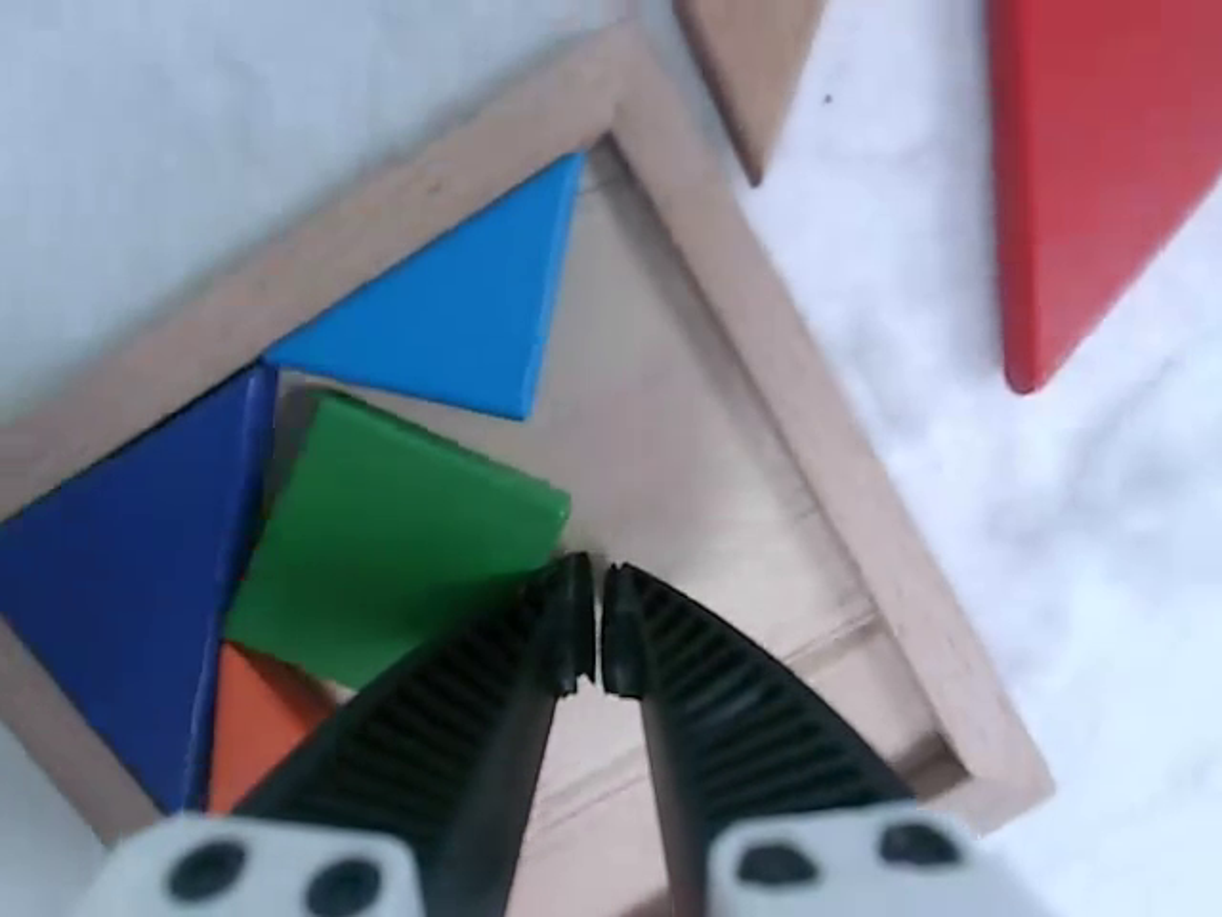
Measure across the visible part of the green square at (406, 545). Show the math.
True size ≈ 3.7 cm
Edges: (346, 685), (451, 443)
Size in pixels = √((451 - 346)² + (685 - 443)²) = 264 px
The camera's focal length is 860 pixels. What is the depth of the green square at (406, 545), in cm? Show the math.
Distance from the camera = focal length · true size / size in pixels = 860 · 3.7 / 264 = 12.1 cm
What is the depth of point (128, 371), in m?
0.108
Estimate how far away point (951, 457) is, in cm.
12.4
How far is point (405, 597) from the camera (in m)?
0.117
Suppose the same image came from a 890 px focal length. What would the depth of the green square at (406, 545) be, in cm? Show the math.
Distance from the camera = focal length · true size / size in pixels = 890 · 3.7 / 264 = 12.5 cm
